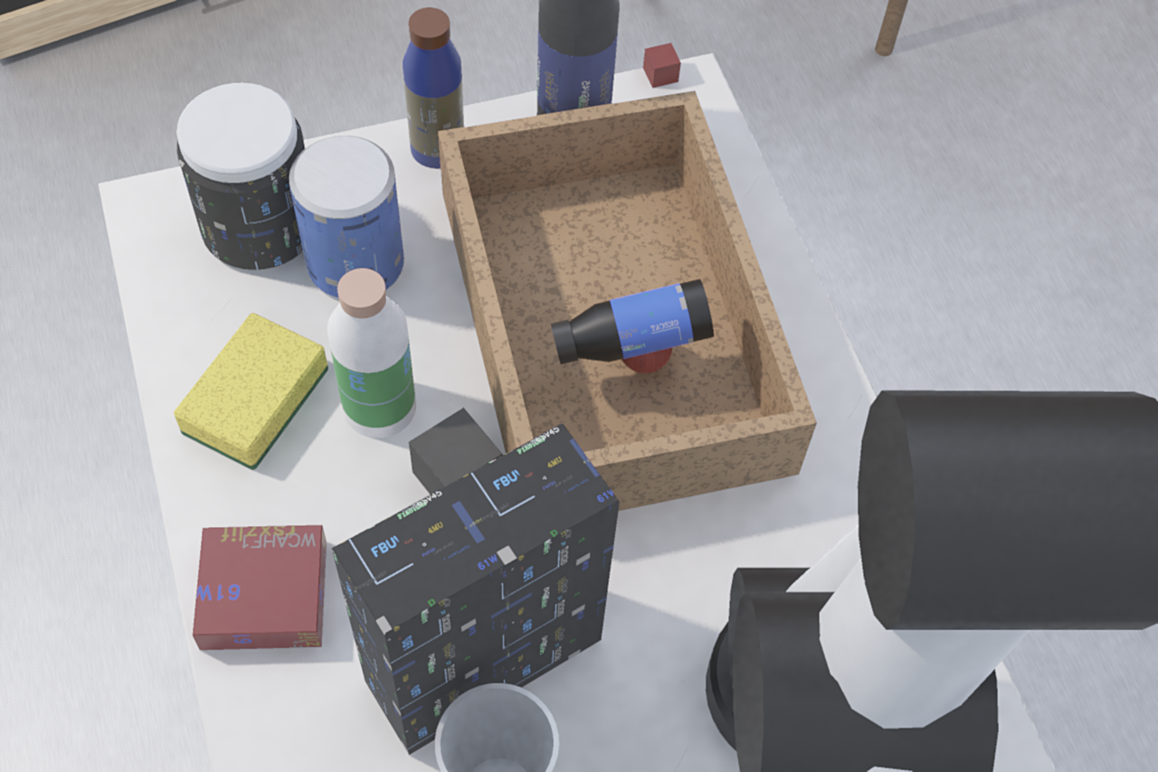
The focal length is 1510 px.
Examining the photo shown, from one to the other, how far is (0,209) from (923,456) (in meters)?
1.894

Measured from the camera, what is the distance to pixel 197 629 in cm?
96.8

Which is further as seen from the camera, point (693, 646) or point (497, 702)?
point (693, 646)

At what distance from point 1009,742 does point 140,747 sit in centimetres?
111.5

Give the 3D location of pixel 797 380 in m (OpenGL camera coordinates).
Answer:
(0.149, 0.004, -1.025)

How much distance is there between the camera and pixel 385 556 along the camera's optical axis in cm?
80.3

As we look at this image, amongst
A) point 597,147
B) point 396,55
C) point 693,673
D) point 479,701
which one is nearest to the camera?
point 479,701

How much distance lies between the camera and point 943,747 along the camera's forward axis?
0.597 metres

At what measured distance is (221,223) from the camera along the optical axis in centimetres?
109.3

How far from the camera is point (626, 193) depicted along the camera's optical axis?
3.915 ft

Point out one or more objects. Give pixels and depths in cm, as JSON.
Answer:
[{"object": "bottle", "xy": [431, 84], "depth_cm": 111.9}, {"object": "sponge", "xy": [251, 390], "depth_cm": 105.7}]

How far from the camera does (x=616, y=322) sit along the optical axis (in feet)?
3.404

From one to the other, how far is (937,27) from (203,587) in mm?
1760

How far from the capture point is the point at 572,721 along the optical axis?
0.974m

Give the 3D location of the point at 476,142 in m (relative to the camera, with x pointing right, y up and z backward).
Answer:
(-0.077, 0.182, -1.128)

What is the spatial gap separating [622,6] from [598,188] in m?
1.265

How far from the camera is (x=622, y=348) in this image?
1.043m

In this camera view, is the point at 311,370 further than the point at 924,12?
No
